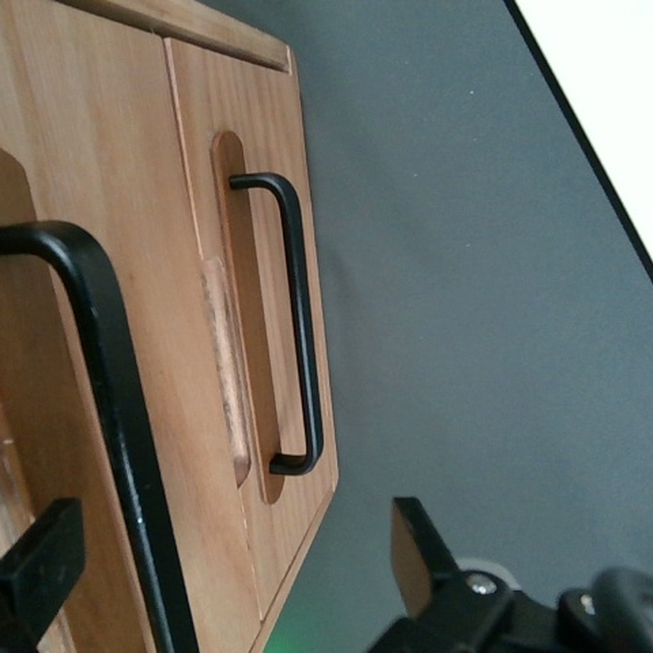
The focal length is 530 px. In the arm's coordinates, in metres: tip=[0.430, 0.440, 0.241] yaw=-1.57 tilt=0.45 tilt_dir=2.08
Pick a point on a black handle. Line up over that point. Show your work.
Black handle: at (287, 463)
Spot straight below the gripper: (391, 286)
Gap right in the picture ~ -0.032 m
Gap up in the picture ~ -0.074 m
Picture right, in the arm's axes = (cos(yaw), sin(yaw)) = (cos(-1.57), sin(-1.57)) = (0.001, -1.000)
Picture up, in the arm's axes = (-sin(yaw), cos(yaw)) = (1.000, 0.001)
Move = gap right * picture right + gap up * picture up = -0.032 * (0.001, -1.000) + (-0.074) * (1.000, 0.001) = (-0.074, 0.032) m
New position = tip + move = (0.430, 0.440) + (-0.074, 0.032) = (0.356, 0.472) m
Distance to move = sqrt((-0.074)**2 + 0.032**2) = 0.081 m
Already lined up (within 0.02 m)? 0.081 >= 0.02, so no
